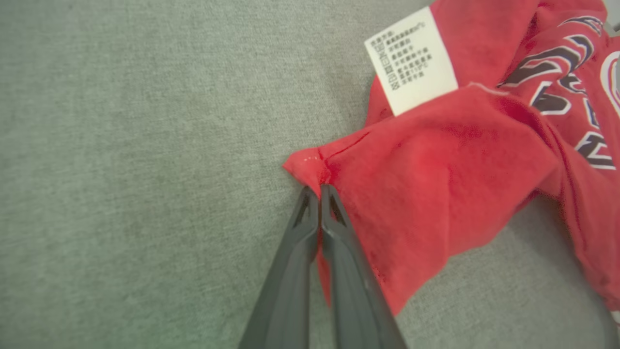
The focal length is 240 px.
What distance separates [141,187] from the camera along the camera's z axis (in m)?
0.088

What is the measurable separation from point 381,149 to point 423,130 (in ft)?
0.058

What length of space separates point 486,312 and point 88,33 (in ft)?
0.792

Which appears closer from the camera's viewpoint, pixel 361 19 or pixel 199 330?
pixel 199 330

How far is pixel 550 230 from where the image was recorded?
0.154 m

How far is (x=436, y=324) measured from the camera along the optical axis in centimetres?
10.8

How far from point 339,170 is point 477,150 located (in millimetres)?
58

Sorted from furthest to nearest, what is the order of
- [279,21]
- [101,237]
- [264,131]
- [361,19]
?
1. [361,19]
2. [279,21]
3. [264,131]
4. [101,237]

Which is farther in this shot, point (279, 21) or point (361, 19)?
point (361, 19)

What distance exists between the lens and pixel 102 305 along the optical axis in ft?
0.246

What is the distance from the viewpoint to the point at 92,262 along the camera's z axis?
77mm

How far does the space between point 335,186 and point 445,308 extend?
3.20 inches

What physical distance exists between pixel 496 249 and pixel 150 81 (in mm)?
201

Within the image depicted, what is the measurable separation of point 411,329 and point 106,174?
143 mm

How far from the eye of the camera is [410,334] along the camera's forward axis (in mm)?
103

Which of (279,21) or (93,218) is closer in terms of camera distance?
(93,218)

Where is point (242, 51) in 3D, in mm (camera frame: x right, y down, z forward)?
(-36, -70, 122)

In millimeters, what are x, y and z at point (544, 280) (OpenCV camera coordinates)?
(147, 61, 140)

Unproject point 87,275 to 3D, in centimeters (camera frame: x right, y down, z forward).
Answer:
(-7.7, 3.1, 7.6)

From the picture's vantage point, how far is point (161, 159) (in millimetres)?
93

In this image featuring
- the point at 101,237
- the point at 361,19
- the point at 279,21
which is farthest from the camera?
the point at 361,19

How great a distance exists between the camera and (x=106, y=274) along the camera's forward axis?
0.078m

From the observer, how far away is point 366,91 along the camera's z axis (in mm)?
138
